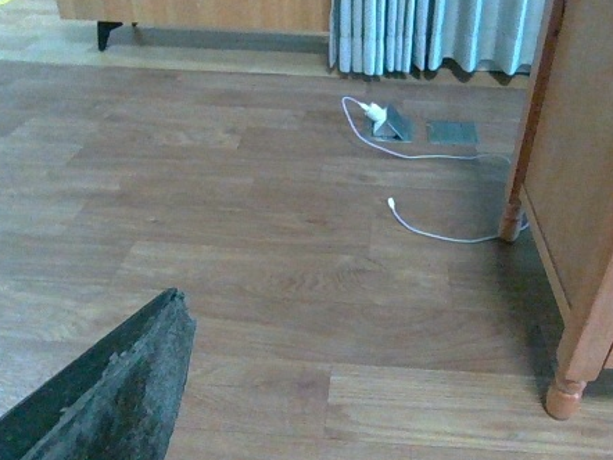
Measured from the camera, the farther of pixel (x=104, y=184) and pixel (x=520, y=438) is pixel (x=104, y=184).
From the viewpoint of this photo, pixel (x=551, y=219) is 72.3 cm away.
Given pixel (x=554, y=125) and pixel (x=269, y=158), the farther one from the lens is pixel (x=269, y=158).
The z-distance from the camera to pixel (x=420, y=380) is 74.3 cm.
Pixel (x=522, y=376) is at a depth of 73.8 cm.
